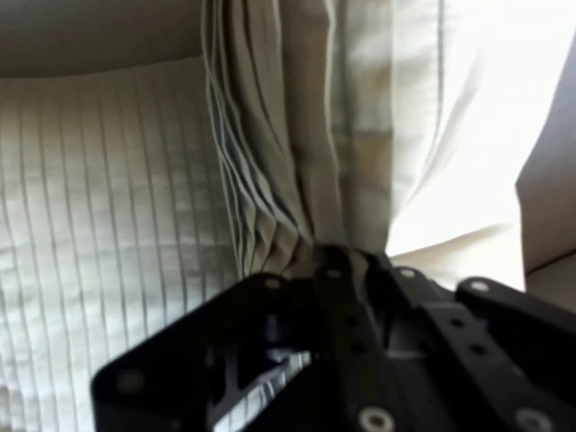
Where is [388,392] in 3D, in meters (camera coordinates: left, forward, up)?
(-0.017, 0.076, -0.030)

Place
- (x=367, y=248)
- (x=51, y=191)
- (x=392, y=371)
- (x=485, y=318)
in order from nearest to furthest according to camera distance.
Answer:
(x=392, y=371) → (x=485, y=318) → (x=367, y=248) → (x=51, y=191)

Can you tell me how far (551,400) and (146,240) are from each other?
0.755 ft

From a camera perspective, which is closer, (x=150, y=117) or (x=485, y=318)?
(x=485, y=318)

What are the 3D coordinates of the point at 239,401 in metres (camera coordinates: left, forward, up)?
(0.012, 0.109, -0.046)

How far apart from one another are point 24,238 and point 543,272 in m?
0.541

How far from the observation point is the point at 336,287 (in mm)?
122

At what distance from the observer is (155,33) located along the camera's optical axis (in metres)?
0.370

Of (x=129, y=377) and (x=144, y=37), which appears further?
(x=144, y=37)

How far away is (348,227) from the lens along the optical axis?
0.160 meters

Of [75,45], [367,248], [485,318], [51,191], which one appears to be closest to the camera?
[485,318]

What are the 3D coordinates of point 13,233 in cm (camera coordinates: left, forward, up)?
(16.8, 25.9, -1.1)

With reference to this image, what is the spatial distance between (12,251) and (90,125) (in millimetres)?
91

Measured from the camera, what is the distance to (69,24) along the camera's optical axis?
0.352 meters

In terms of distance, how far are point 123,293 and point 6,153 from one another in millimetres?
112

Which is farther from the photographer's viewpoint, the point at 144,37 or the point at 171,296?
the point at 144,37

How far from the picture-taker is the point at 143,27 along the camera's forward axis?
1.203ft

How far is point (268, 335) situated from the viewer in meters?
0.120

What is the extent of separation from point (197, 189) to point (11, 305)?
0.137 meters

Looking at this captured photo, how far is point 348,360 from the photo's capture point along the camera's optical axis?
0.086m

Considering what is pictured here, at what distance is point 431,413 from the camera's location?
0.083 meters

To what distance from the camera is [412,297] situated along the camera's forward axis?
0.119 m

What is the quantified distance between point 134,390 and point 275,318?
0.045 metres
